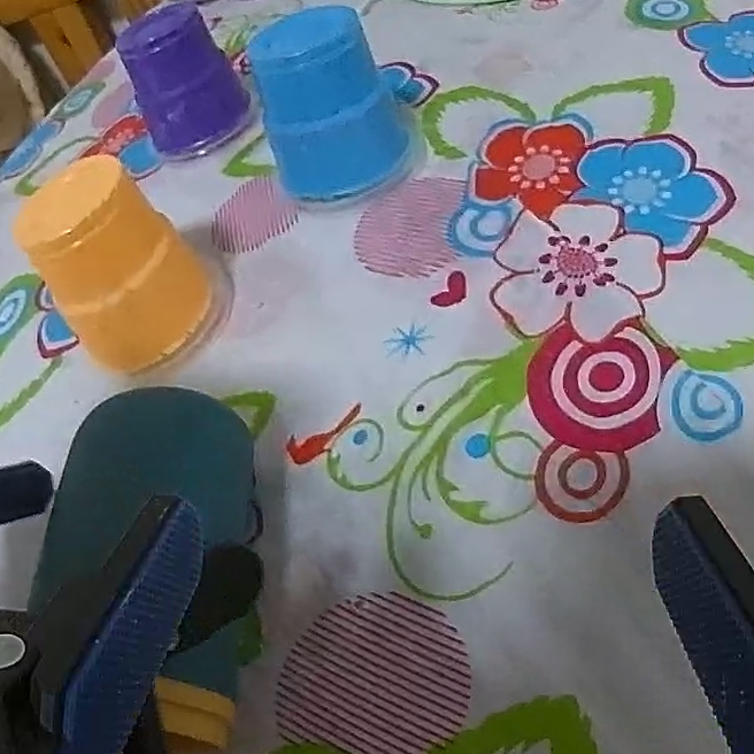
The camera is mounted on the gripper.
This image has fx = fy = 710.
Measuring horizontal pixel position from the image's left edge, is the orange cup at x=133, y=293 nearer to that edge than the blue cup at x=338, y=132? Yes.
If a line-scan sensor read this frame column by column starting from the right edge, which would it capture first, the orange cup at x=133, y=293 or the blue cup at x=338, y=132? The blue cup.
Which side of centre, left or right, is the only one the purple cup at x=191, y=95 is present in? Left.
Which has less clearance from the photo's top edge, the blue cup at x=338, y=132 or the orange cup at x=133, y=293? The blue cup.
